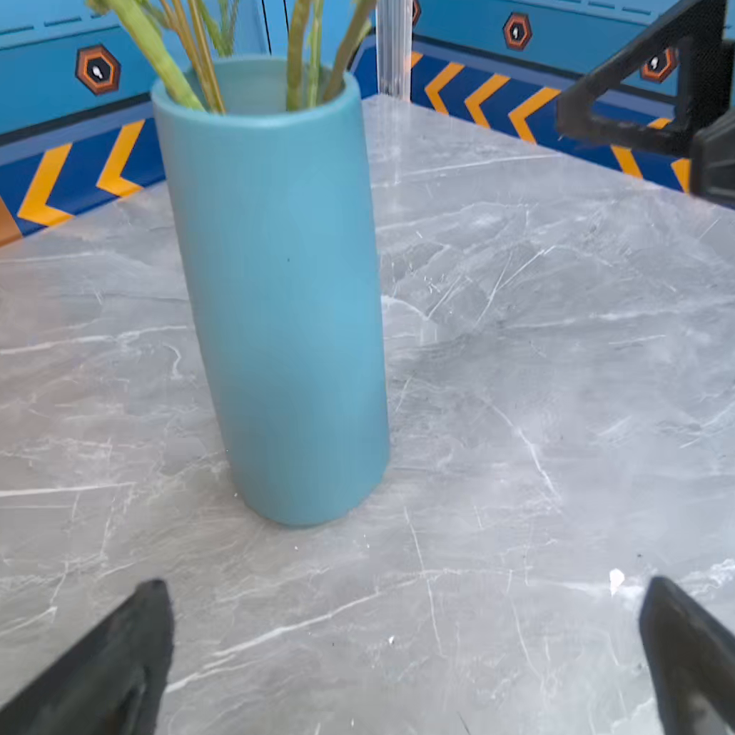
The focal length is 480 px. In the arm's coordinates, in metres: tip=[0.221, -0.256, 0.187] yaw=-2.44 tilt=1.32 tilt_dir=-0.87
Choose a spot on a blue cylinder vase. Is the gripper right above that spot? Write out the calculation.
Blue cylinder vase: pixel (275, 284)
Where the gripper would land: below the image
Gap right in the image: about -0.048 m
Gap up in the image: about 0.107 m
Image right, in the arm's axes = (cos(yaw), sin(yaw)) = (cos(-2.44), sin(-2.44)) = (-0.764, -0.645)
Image up, in the arm's axes = (-sin(yaw), cos(yaw)) = (0.645, -0.764)
Move = gap right * image right + gap up * image up = -0.048 * (-0.764, -0.645) + 0.107 * (0.645, -0.764) = (0.106, -0.051) m
Goal = tip + move = (0.221, -0.256) + (0.106, -0.051) = (0.327, -0.307) m
Length of the move = sqrt(0.106^2 + (-0.051)^2) = 0.118 m
Lined up (within 0.02 m)? 0.118 >= 0.02, so no
